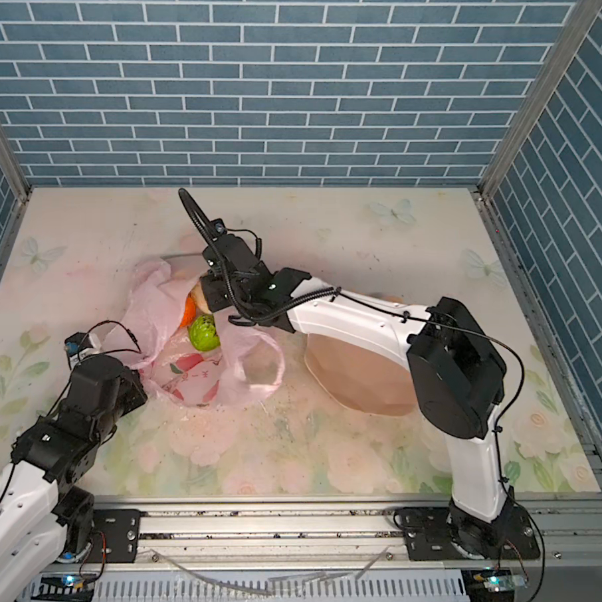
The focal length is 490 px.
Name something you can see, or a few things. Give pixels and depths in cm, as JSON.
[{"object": "aluminium base rail", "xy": [177, 537], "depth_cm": 76.3}, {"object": "white slotted cable duct", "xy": [141, 587], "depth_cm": 71.5}]
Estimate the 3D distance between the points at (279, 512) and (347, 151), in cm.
78.7
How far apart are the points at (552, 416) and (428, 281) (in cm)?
32.9
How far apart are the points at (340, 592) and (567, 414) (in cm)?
52.1
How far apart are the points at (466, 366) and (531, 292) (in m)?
0.692
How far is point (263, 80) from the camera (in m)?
1.034
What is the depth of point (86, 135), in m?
1.143
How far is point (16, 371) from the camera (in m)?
0.926
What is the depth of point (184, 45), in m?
0.971
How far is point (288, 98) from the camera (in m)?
1.071
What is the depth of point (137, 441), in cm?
84.8
